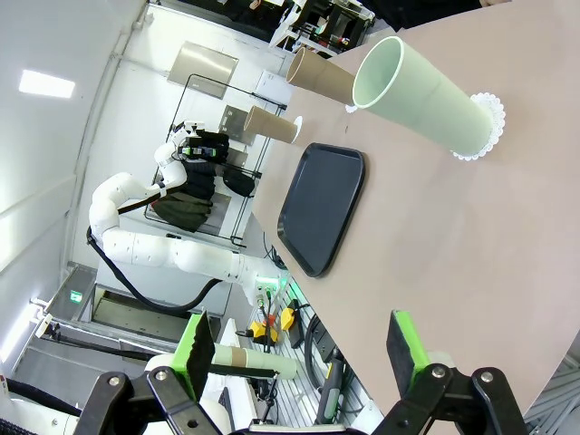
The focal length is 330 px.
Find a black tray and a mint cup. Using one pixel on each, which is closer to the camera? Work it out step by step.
Black tray: pixel (329, 177), depth ≈ 71.2 cm
Mint cup: pixel (397, 86), depth ≈ 27.6 cm
Compare the depths: 27.6 < 71.2
Answer: mint cup
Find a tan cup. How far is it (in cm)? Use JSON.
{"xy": [311, 72], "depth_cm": 61.4}
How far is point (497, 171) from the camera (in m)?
0.317
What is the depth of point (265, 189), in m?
1.153
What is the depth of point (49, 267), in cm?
338.6
